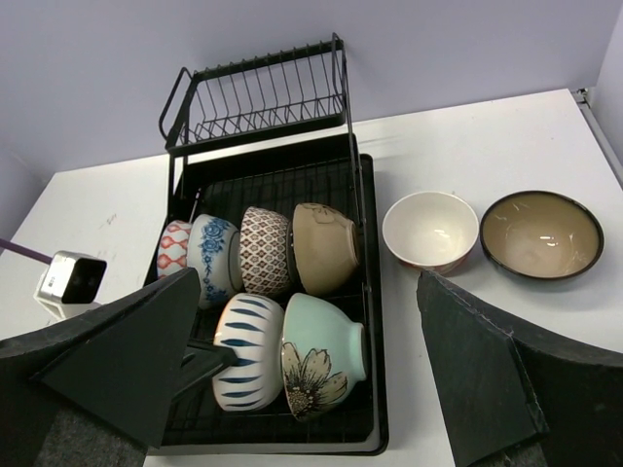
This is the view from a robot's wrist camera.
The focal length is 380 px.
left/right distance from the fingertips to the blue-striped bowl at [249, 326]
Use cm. left by 6.1 centimeters
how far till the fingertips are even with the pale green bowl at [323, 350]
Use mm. 51 millimeters
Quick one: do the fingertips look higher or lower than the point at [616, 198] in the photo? lower
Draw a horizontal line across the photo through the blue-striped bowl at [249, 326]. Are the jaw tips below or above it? above
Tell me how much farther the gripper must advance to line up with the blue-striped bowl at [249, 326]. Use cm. 8.0 centimeters
